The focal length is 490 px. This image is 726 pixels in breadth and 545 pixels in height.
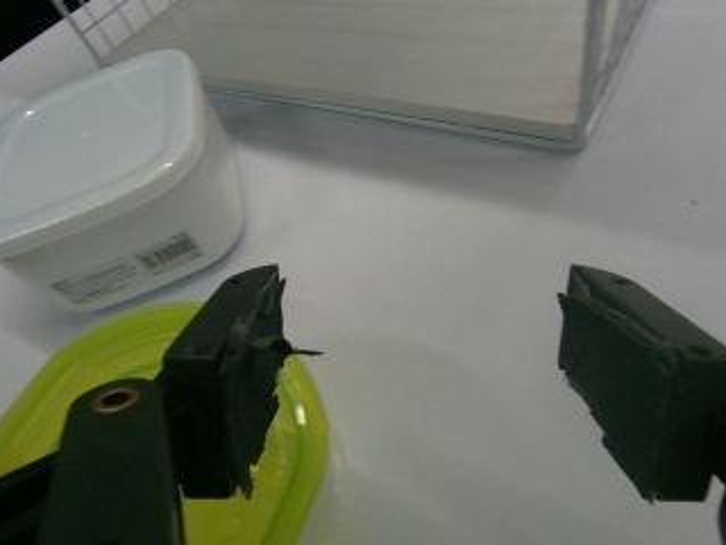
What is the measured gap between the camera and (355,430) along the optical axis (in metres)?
0.18

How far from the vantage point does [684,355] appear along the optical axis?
6.6 cm

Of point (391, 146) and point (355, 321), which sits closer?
point (355, 321)

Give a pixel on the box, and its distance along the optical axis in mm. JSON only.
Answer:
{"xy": [105, 175], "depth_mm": 213}

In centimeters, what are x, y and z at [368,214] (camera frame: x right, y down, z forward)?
(0.3, -2.9, 24.8)

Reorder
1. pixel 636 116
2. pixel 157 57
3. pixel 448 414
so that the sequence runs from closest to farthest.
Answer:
pixel 448 414 → pixel 636 116 → pixel 157 57

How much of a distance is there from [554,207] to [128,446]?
204 millimetres

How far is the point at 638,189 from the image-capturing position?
0.21m

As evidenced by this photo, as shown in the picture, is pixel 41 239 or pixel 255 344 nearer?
pixel 255 344

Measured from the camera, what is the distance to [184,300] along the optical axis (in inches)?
9.70

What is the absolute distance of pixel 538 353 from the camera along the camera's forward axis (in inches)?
7.17

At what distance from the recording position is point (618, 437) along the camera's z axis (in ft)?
0.26

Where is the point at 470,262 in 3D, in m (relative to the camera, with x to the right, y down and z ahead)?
(0.047, -0.005, 0.215)

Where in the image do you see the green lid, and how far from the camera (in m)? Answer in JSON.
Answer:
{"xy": [293, 471], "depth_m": 0.174}

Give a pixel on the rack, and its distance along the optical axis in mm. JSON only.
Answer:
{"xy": [411, 62], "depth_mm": 291}

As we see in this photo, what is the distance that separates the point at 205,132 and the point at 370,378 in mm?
133

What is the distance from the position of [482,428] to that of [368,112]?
7.57 inches

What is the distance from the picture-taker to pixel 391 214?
24.4 centimetres

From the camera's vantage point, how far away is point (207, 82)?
35.1cm

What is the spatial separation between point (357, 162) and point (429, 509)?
0.593 feet
